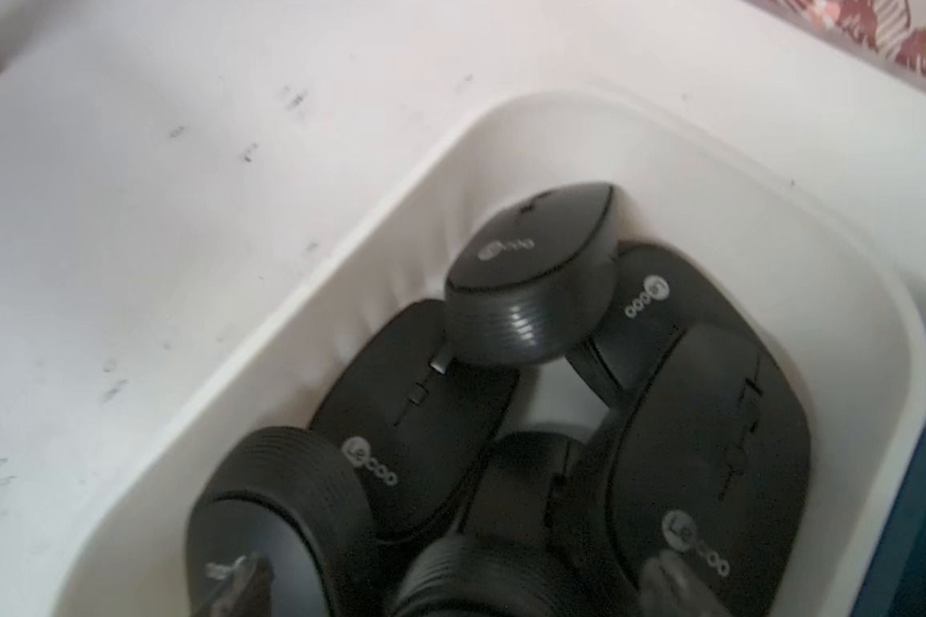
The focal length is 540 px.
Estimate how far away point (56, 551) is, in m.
0.196
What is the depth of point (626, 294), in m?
0.201
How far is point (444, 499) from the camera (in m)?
0.175
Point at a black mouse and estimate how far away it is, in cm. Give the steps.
Location: (411, 412)
Edge pixels: (343, 373), (469, 486)
Size in pixels = sqrt((469 - 343)^2 + (486 - 373)^2) = 169 px
Actual size ≈ 5.7 cm
Distance from the camera = focal length * actual size / size in pixels = 540 * 5.7 / 169 = 18.2 cm
